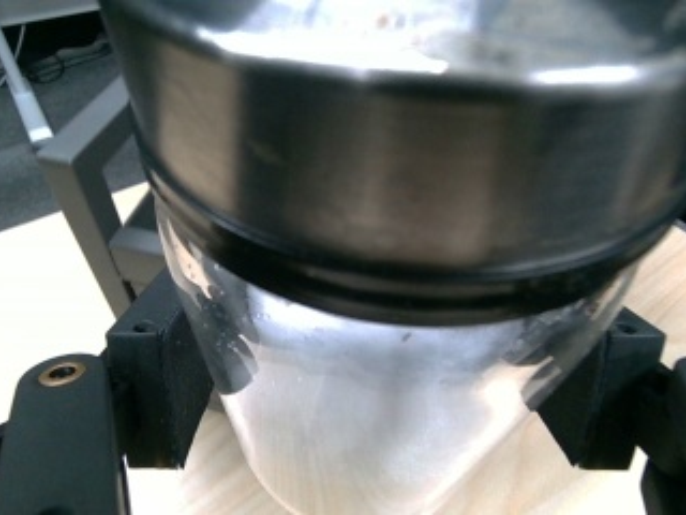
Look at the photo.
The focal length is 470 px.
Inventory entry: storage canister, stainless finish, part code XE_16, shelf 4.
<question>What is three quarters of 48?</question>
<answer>It's 36.</answer>
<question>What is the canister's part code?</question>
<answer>The canister's part code is XE_16.</answer>
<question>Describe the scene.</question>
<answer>A shiny metallic container with a wide silver top and a dark band beneath it fills most of the view, held between two black gripper fingers. Below it is a light wood-grain surface. A grey frame and a dark floor with a cable are visible in the upper left.</answer>
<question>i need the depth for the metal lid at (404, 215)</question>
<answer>About 40 mm</answer>
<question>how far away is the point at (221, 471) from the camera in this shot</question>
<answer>About 266 mm</answer>
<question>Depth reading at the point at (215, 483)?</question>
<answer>About 261 mm</answer>
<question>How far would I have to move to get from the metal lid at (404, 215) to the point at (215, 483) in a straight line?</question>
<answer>About 269 mm</answer>
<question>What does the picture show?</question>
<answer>A close-up of a shiny silver container between the black fingers of a gripper, above a light wooden surface.</answer>
